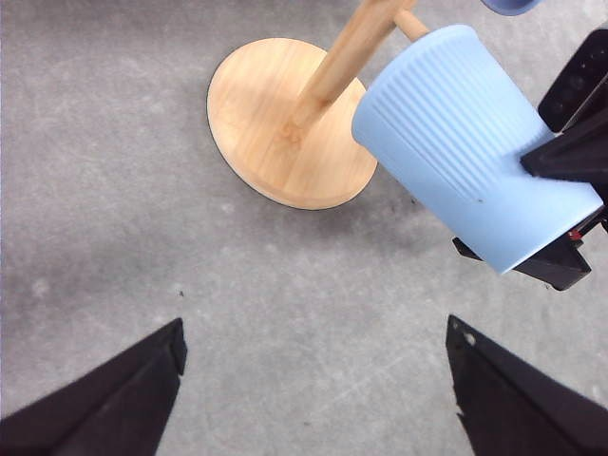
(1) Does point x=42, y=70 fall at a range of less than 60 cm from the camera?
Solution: yep
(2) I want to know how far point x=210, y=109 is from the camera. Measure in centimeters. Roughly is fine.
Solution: 33 cm
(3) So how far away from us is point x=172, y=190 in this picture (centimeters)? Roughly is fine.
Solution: 31 cm
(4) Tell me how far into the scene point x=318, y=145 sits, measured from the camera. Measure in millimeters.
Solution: 351 mm
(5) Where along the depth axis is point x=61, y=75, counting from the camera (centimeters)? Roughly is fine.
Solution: 30 cm
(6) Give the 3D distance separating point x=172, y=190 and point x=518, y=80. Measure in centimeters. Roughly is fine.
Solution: 43 cm
